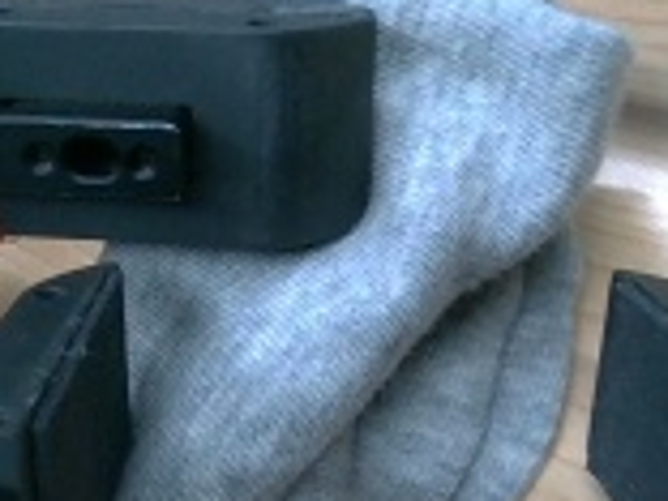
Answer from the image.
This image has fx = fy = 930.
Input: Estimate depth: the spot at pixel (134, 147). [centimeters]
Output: That's 7.6 cm.
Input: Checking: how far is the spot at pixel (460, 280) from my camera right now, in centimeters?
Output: The depth is 10.0 cm.
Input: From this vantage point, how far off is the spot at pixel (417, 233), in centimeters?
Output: Its depth is about 9.5 cm.
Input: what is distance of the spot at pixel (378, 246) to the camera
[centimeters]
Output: The camera is 9.5 cm from the spot at pixel (378, 246).
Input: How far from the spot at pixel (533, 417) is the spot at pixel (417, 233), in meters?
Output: Close to 0.031 m.
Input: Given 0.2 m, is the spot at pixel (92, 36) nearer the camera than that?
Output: yes
